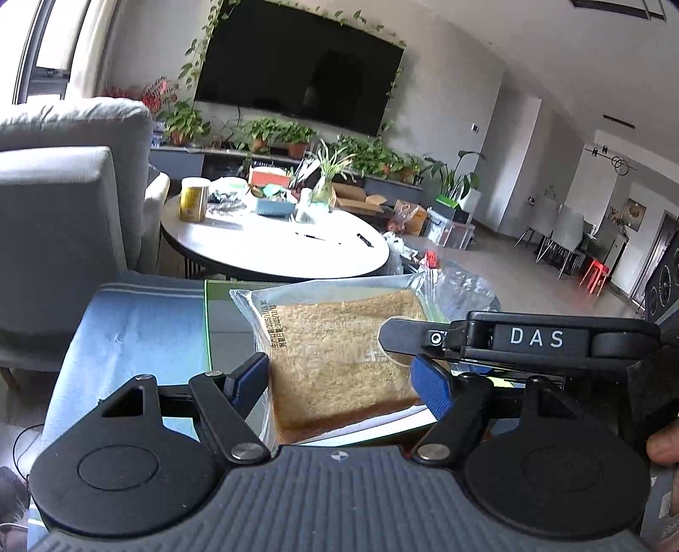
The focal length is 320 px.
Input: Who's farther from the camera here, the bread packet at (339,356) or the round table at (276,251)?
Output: I'd go with the round table.
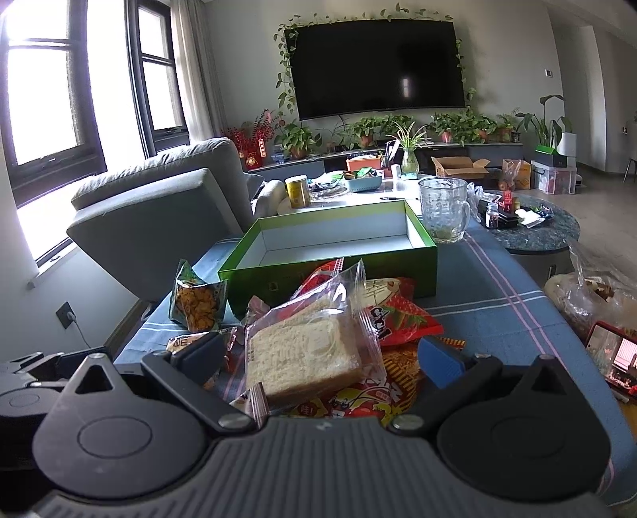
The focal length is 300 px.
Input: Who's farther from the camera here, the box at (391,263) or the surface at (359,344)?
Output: I'd go with the box at (391,263).
